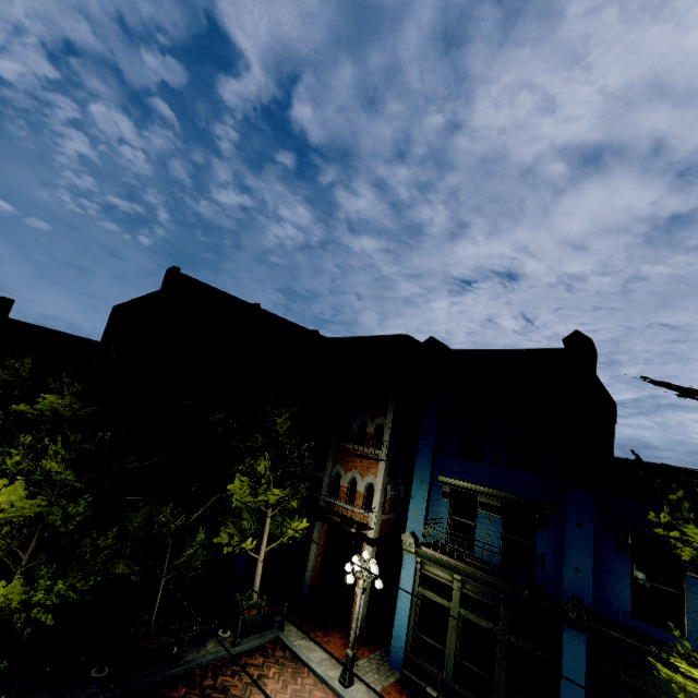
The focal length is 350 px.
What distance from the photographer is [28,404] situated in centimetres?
816

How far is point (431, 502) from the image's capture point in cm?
1280

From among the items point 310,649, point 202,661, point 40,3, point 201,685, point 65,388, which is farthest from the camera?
point 40,3

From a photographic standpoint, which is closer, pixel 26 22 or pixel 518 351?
pixel 518 351

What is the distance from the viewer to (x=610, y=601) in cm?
898

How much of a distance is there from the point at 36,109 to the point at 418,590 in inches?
4622

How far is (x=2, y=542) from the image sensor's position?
8.06 metres

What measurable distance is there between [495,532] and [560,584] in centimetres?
198

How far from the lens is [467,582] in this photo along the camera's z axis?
1119 cm

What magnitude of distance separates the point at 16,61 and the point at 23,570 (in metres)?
113

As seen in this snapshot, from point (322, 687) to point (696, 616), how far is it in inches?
390

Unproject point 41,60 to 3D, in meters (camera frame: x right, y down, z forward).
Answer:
(-67.19, -63.13, 76.38)

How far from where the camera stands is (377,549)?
1464cm

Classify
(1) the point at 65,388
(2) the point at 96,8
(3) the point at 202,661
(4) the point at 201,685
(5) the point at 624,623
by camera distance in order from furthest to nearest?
(2) the point at 96,8
(3) the point at 202,661
(4) the point at 201,685
(5) the point at 624,623
(1) the point at 65,388

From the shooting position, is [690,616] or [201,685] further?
[201,685]

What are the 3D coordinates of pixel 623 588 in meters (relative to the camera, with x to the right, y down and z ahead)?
(6.99, 6.10, 8.89)

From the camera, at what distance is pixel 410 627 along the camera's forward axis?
467 inches

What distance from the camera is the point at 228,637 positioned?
1162 centimetres

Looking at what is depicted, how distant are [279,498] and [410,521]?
4867 mm

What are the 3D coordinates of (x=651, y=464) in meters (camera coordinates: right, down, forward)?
(7.54, 2.87, 8.70)

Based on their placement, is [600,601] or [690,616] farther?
[600,601]

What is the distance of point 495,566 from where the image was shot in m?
10.6

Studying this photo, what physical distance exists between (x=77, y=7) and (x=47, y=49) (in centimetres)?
1130
